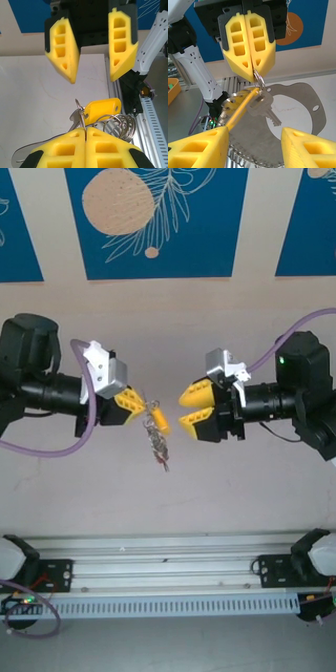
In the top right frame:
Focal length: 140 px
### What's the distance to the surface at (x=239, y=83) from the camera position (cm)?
81.7 cm

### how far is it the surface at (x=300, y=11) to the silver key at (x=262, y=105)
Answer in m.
0.653 m

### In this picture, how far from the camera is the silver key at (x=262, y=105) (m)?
0.126 m

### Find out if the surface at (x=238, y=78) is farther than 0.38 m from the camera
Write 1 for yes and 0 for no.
1

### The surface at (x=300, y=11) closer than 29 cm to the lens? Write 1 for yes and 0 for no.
0

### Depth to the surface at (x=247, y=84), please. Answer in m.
0.793 m

